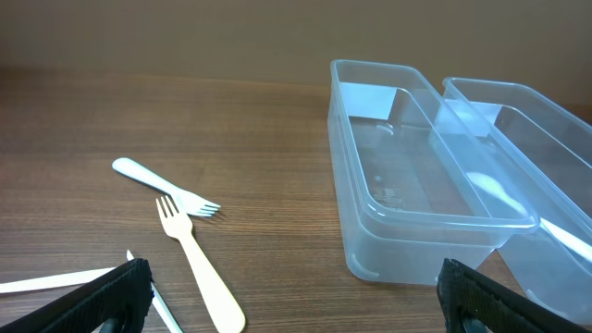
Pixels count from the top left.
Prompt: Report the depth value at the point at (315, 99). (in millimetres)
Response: 554mm.

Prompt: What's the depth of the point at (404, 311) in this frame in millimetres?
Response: 253mm.

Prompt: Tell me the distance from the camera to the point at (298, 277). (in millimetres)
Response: 270mm.

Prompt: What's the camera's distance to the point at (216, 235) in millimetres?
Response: 298mm.

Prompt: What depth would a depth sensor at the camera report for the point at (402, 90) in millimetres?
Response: 455mm.

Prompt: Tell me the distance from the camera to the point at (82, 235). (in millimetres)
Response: 284mm.

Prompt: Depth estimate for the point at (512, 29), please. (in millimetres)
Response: 554mm.

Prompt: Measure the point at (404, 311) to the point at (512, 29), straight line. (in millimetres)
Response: 576mm.

